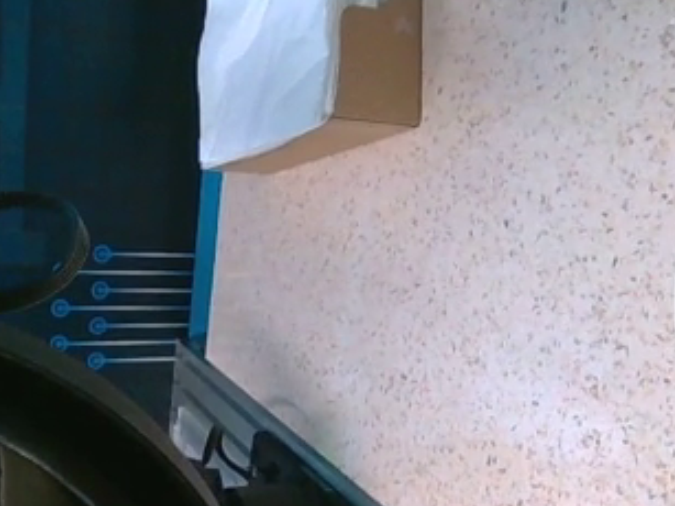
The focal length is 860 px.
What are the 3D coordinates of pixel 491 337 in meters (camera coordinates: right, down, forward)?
(0.079, 0.045, 0.468)

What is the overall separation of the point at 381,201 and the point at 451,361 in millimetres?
122

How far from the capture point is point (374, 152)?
571 millimetres

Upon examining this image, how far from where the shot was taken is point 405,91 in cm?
52.5

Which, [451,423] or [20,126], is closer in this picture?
[451,423]

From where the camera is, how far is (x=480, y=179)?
1.584ft

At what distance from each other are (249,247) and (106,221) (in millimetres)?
176

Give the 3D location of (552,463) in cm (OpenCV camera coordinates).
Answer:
(10.3, 10.2, 42.6)

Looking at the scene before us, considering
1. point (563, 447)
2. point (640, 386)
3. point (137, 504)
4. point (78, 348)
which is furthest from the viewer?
point (78, 348)

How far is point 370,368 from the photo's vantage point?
56.6cm

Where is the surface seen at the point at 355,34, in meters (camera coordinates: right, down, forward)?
(0.008, -0.122, 0.507)

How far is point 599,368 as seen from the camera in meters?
0.406

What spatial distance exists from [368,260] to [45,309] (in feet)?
1.255

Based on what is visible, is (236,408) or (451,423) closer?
(451,423)

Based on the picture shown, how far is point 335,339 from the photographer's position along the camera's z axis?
60.7 cm

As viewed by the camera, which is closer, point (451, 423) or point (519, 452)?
point (519, 452)

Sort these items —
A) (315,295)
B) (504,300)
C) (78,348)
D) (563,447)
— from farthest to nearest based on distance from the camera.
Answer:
(78,348)
(315,295)
(504,300)
(563,447)

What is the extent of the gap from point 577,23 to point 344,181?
0.691 feet

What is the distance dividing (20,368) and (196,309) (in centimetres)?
81.2

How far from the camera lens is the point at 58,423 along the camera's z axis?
0.073 metres

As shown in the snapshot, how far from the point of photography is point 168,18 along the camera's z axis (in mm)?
817

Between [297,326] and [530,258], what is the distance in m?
0.249

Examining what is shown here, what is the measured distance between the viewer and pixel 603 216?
409mm
